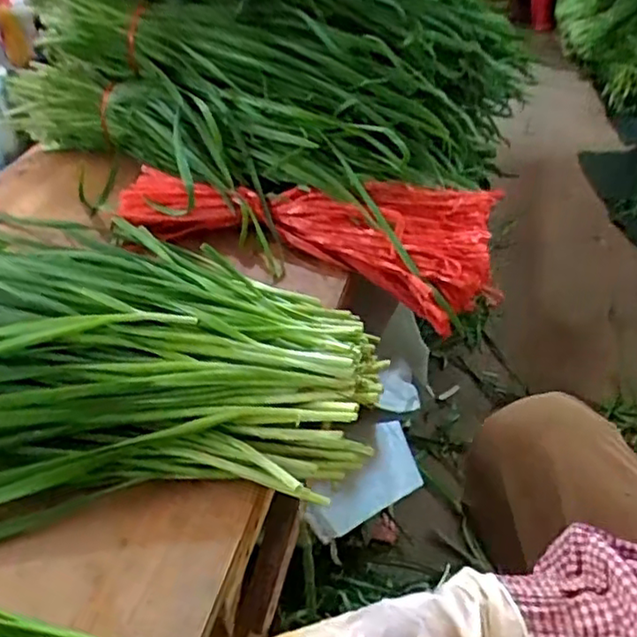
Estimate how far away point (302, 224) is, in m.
0.549
